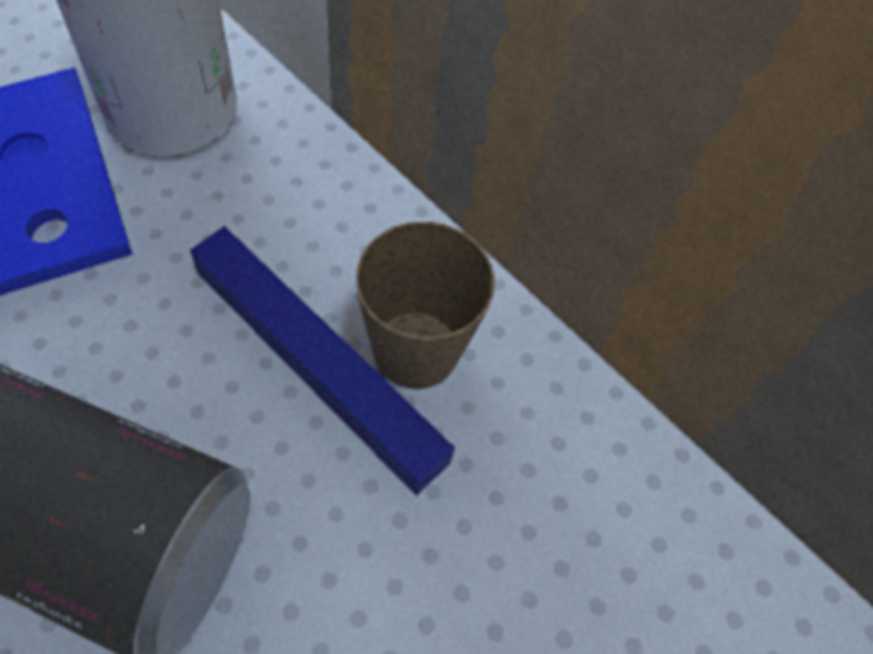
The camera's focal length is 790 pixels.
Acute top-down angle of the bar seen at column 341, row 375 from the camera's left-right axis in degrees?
44
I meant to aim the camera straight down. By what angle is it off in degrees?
29
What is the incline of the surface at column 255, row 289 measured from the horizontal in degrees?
0
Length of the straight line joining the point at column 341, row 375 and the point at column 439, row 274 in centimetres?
6
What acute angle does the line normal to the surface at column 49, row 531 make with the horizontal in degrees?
67
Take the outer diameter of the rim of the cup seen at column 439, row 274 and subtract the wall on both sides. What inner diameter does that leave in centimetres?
5
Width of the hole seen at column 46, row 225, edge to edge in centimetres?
2
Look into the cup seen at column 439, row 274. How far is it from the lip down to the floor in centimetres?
5
